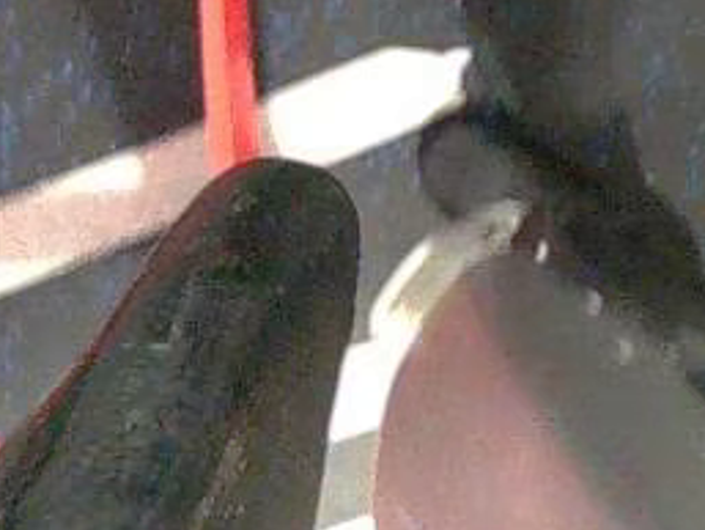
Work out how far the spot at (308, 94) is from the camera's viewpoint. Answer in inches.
25.4 inches
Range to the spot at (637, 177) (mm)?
642 millimetres
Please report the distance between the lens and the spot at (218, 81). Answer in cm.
62.1 centimetres
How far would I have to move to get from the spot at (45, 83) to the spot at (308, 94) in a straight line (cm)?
13.8 centimetres
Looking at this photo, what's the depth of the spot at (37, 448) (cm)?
6.8 centimetres
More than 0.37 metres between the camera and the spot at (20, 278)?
yep
